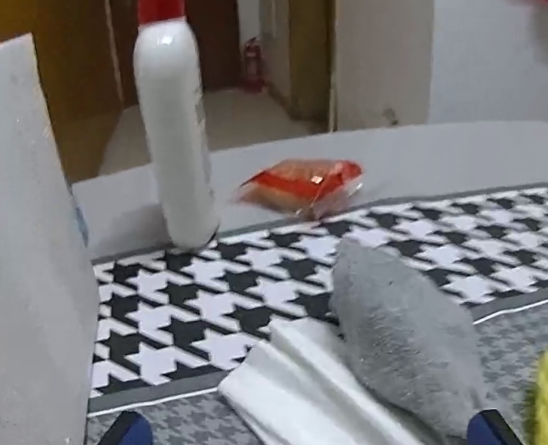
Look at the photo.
Along the camera's viewing axis, pixel [198, 171] is 27 cm out.
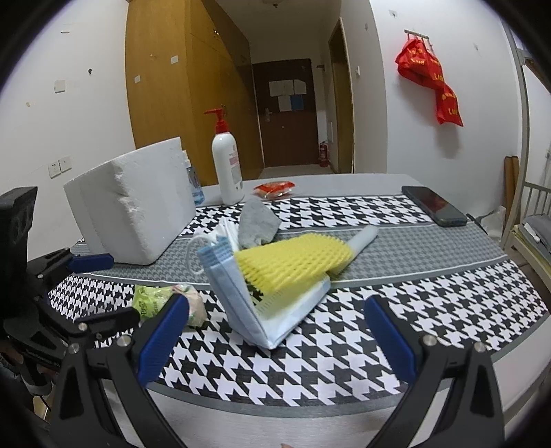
Along the camera's viewing axis, pixel [319, 285] is 18 cm out.
